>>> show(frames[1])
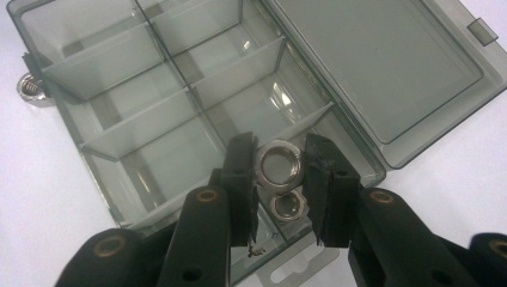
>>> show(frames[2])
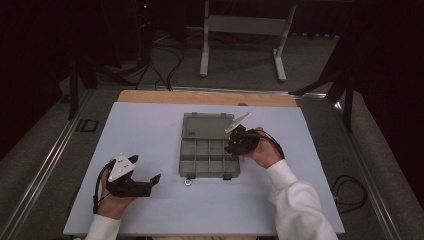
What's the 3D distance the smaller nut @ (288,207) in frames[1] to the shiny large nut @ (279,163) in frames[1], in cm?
4.1 cm.
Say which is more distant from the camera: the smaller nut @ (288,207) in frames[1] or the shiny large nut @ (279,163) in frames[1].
The smaller nut.
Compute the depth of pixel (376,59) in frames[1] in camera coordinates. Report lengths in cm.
19.6 cm.
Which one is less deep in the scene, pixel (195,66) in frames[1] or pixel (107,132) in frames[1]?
Pixel (107,132) in frames[1].
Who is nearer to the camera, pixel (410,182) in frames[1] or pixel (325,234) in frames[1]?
Pixel (325,234) in frames[1].
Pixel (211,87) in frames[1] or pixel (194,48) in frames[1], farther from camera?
Pixel (194,48) in frames[1].
